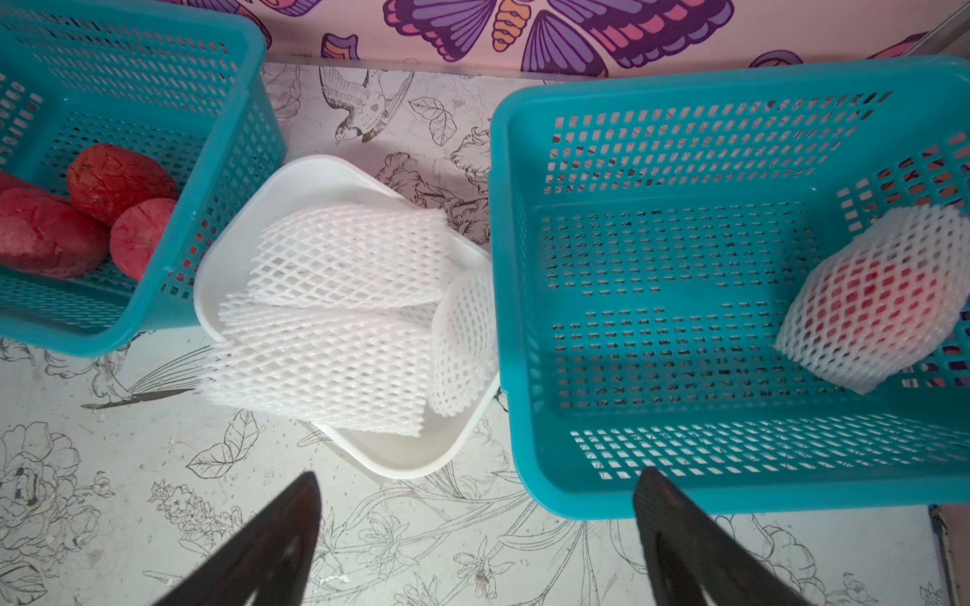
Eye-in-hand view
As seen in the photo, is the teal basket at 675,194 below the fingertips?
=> no
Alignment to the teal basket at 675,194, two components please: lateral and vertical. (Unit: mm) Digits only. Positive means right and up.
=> 188, 24
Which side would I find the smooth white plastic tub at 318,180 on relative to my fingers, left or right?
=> left
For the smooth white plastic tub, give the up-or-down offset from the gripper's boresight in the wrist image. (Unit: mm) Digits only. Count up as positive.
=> 40
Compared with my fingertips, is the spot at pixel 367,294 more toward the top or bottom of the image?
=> top
